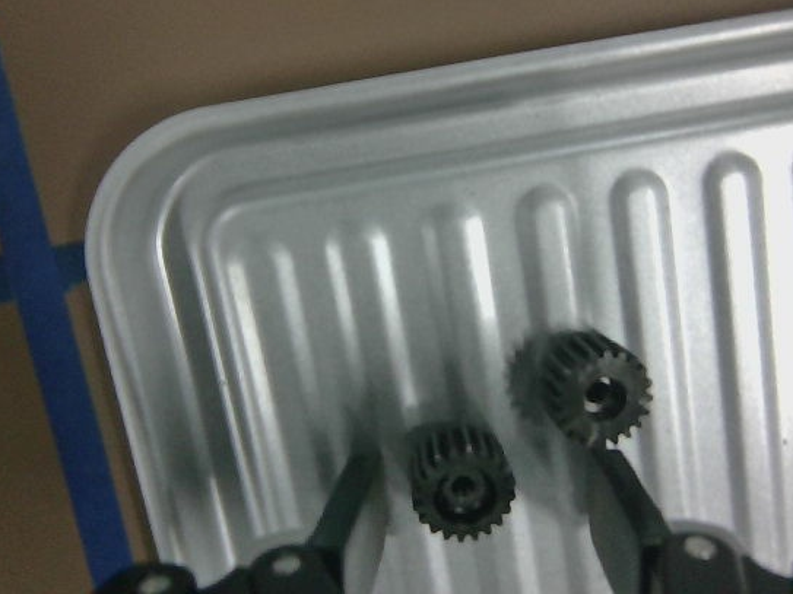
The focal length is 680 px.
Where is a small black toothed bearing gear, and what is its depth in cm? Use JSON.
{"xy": [462, 477], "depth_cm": 15.0}
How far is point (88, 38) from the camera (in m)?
0.139
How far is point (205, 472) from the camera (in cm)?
15.2
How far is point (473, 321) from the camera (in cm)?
15.1
